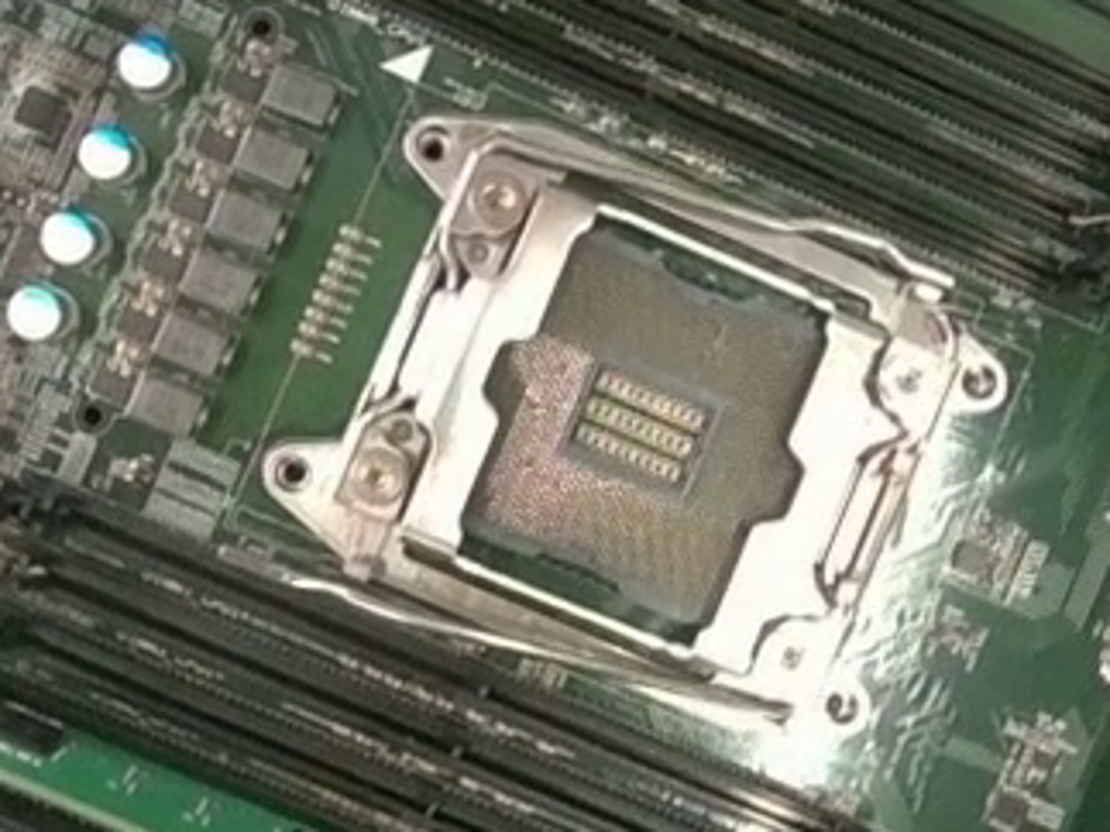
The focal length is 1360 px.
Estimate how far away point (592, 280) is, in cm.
21.3
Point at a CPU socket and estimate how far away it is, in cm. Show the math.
Pixel: (651, 407)
Edge pixels: (400, 315), (891, 531)
Size in pixels = √((891 - 400)² + (531 - 315)²) = 536 px
Actual size ≈ 8.4 cm
Depth = focal length · actual size / size in pixels = 1360 · 8.4 / 536 = 21.3 cm
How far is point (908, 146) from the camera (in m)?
0.213
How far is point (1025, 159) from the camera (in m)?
0.216
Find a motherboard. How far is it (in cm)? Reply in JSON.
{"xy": [400, 304], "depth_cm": 21.5}
